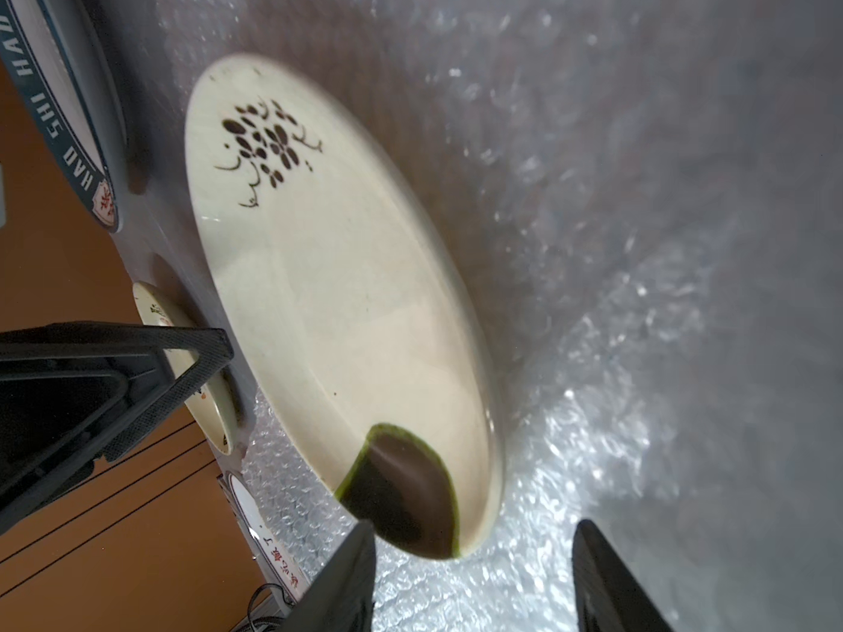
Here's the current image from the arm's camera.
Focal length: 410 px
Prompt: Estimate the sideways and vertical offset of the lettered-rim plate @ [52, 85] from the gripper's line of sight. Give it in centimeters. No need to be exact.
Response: left by 31 centimeters, up by 10 centimeters

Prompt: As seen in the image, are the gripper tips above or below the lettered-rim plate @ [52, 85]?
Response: below

